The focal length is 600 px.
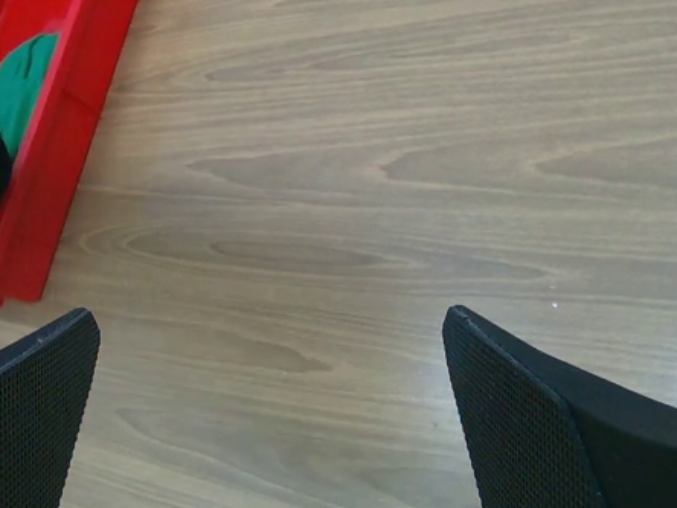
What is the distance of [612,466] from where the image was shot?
7.6 cm

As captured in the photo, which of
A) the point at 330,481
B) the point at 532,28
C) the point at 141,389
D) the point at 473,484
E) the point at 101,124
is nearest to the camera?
the point at 473,484

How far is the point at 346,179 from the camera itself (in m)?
0.459

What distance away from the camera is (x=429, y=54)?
46.2 centimetres

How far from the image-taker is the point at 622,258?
14.35 inches

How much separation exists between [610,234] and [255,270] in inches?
9.81

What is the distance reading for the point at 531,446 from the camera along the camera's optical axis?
0.100 m

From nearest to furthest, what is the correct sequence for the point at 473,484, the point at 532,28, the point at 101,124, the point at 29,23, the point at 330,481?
the point at 473,484, the point at 330,481, the point at 532,28, the point at 101,124, the point at 29,23

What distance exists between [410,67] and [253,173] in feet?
0.497

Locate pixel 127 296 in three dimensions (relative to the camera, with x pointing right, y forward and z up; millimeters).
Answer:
(-186, 516, -38)

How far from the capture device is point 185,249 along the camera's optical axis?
50.4 centimetres

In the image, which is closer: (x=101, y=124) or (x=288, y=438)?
(x=288, y=438)

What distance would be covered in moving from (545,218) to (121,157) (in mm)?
397

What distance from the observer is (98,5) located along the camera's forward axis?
582mm

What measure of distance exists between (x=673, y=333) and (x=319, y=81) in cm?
31.5

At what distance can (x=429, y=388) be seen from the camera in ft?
1.272

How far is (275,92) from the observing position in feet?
1.691

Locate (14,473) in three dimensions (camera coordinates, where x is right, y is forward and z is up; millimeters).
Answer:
(-57, 102, -39)

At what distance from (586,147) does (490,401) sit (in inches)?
12.47

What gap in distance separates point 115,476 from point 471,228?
334 millimetres

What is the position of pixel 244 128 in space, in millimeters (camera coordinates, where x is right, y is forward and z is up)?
(-83, 517, 109)

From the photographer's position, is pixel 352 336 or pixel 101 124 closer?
pixel 352 336

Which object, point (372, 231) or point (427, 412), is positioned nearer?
point (427, 412)
